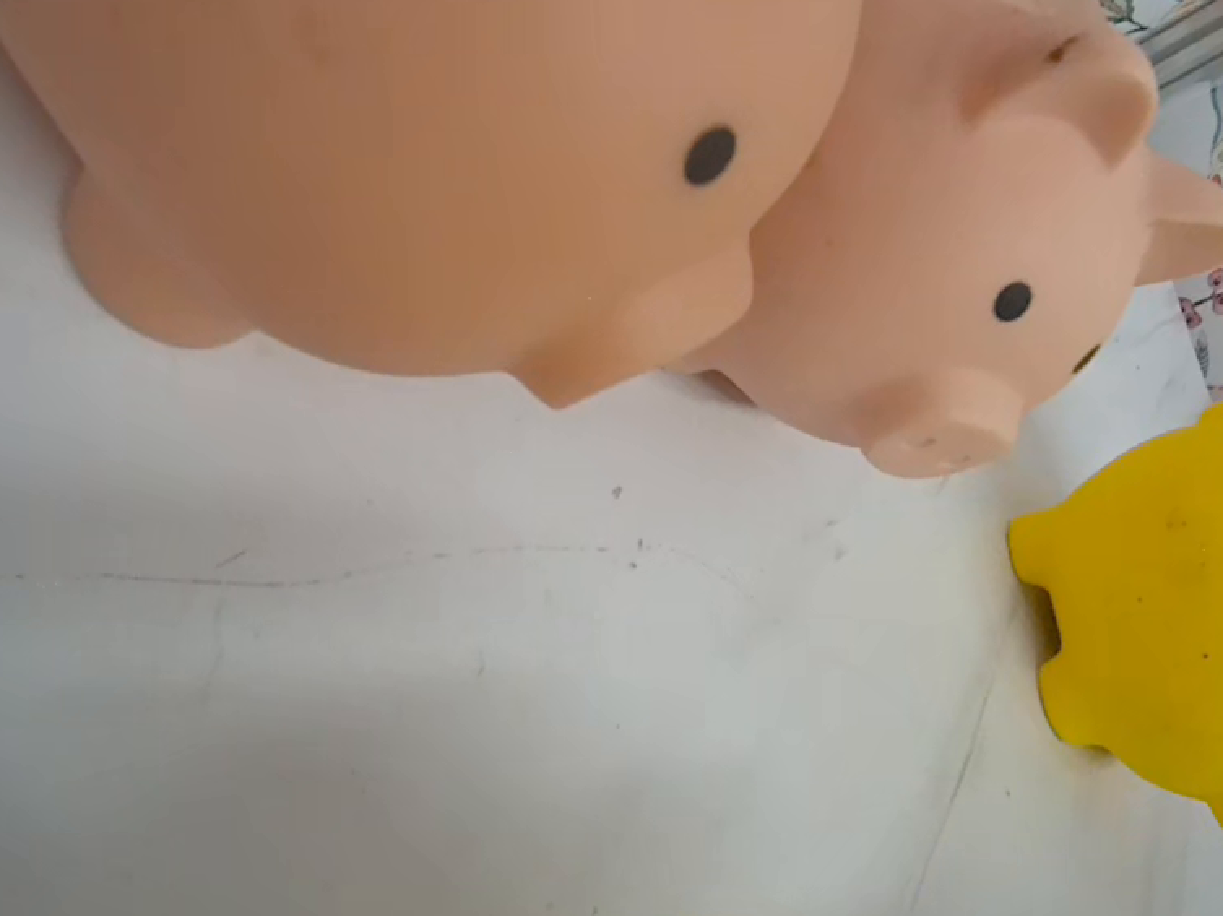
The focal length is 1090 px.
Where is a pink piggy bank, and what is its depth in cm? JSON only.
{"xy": [978, 213], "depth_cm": 18.7}
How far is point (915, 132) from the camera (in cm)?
18.7
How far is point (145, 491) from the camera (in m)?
0.138
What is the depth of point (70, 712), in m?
0.124
